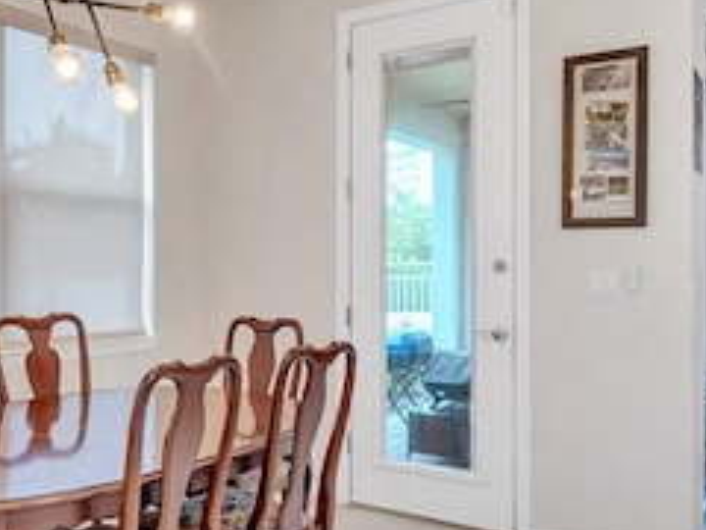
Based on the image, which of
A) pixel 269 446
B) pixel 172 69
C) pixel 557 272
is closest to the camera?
pixel 269 446

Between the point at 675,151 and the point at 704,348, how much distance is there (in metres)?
0.91

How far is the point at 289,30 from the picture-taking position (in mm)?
3973

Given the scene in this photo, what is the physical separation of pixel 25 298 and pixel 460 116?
82.8 inches

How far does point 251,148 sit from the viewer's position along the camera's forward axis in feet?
13.3

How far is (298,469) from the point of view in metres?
2.04

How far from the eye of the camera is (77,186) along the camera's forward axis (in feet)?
11.2

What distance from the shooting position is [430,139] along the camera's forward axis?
3680 mm

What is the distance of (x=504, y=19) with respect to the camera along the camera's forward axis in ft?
11.4

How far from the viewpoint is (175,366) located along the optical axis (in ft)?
4.77

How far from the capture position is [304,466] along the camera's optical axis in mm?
2059

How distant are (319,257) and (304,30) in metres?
1.16

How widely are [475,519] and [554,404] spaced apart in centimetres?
63

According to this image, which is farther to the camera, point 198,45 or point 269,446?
point 198,45

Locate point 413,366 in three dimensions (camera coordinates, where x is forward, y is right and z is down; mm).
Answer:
(3740, 248, 485)

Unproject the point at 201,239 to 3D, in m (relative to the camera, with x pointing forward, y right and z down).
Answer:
(4.18, -0.87, -0.14)

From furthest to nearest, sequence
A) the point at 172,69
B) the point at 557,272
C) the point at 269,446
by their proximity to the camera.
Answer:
the point at 172,69
the point at 557,272
the point at 269,446

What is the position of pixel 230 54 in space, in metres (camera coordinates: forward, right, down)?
(4.14, -0.70, -1.15)

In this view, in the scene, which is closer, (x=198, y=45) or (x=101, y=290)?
(x=101, y=290)

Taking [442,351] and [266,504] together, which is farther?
[442,351]

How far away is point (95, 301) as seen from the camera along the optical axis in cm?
350

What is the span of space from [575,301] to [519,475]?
0.77 m

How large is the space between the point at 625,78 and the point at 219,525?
93.8 inches
